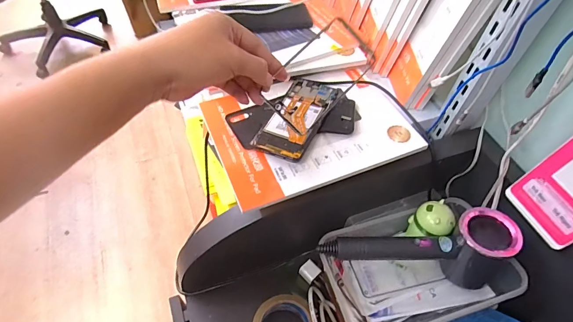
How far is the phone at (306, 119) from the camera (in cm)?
49.5
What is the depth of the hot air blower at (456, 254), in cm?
48.1
